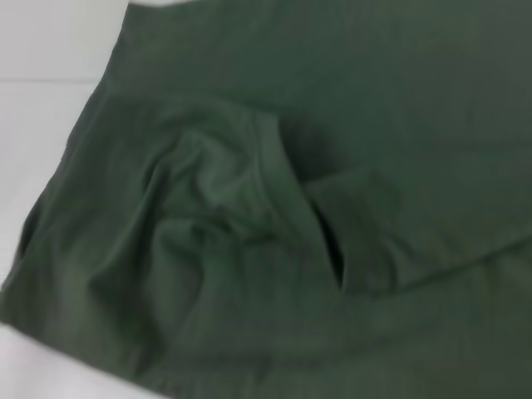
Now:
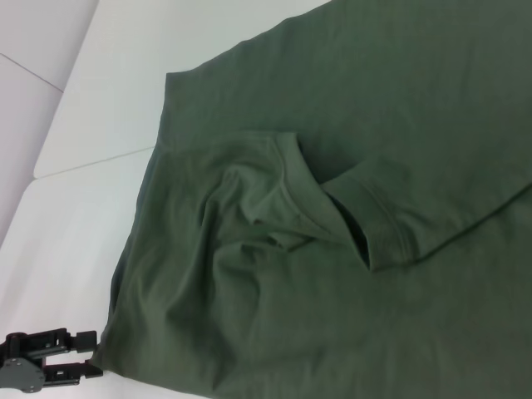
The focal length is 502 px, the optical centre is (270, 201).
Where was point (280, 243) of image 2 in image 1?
[237, 232]
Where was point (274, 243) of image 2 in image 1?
[230, 231]
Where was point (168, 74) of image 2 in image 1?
[130, 3]
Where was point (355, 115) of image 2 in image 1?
[345, 113]
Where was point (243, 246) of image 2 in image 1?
[194, 226]
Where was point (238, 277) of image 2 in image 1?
[182, 258]
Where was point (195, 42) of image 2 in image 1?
out of view
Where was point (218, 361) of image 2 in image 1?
[143, 347]
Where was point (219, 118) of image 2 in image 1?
[184, 71]
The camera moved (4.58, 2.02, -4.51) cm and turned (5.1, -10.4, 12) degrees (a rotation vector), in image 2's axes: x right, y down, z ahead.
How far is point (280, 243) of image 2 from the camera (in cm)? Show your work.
Same point in image 1: (237, 232)
Lens distortion: small
Corrected for the turn = (237, 232) rotated by (-5.1, 10.4, -12) degrees = (340, 274)
Shift in x = 340 - 280 = 60 px
Pixels from centre = 340 - 270 = 70 px
Depth = (focal length * move right - pixels from centre * move ahead) / shift = (502 * 4.58 - 70 * (-4.51)) / 60 = (2299.16 - (-315.7)) / 60 = 2614.86 / 60 = 43.6 cm
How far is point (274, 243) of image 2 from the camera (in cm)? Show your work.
Same point in image 1: (230, 231)
Lens distortion: small
Corrected for the turn = (230, 231) rotated by (-5.1, 10.4, -12) degrees = (333, 274)
Shift in x = 333 - 274 = 59 px
Pixels from centre = 333 - 270 = 63 px
Depth = (focal length * move right - pixels from centre * move ahead) / shift = (502 * 4.58 - 63 * (-4.51)) / 59 = (2299.16 - (-284.13)) / 59 = 2583.29 / 59 = 43.8 cm
